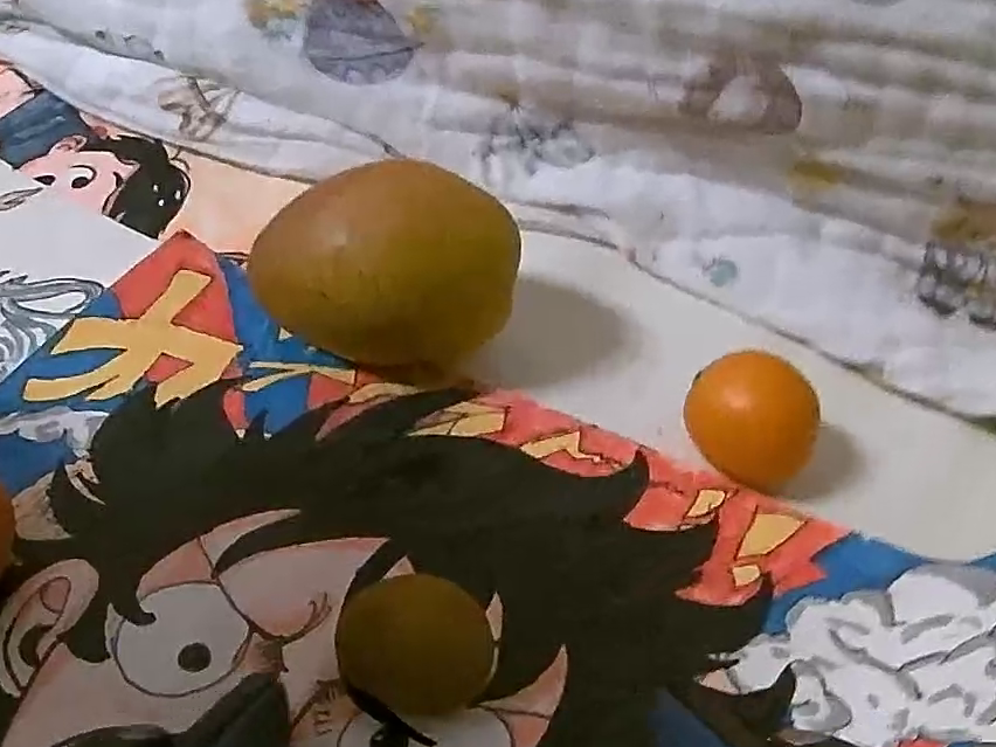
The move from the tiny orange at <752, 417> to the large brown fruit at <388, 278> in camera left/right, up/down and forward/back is 88 mm to the left, 33 mm up and 1 mm forward.
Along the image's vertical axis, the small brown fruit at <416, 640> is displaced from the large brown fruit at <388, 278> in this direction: down.
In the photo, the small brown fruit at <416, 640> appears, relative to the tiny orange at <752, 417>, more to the left.
